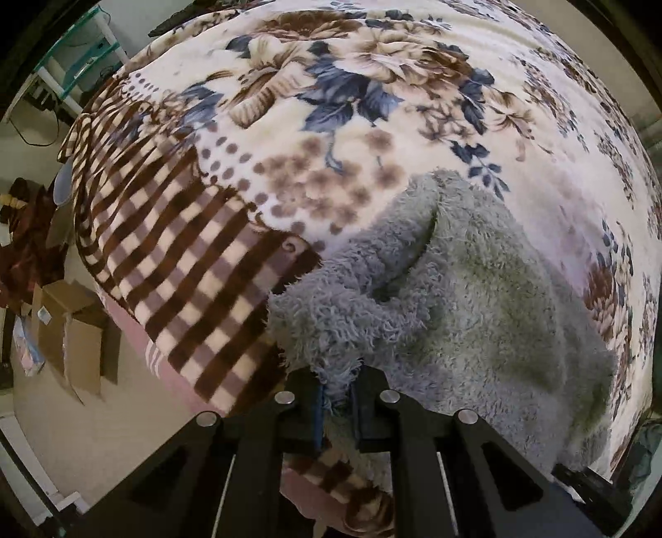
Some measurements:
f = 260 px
At what distance from the camera does the floral blanket at (331, 104) appear? Use inches. A rough figure will do.
7 in
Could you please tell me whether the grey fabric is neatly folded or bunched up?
The grey fabric is bunched up.
So how far is the spot at pixel (203, 360) from the floral blanket at (331, 104)? Use inches. A rough figure will do.
9 in
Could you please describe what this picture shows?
A gripper is holding a fluffy grey cloth over a bed covered with a floral and checked blanket, with a cardboard box and other items on the floor nearby.
How much distance separates the camera from the spot at pixel (183, 322)? Use inches. A rough figure will do.
6 in
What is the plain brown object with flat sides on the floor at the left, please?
A cardboard box
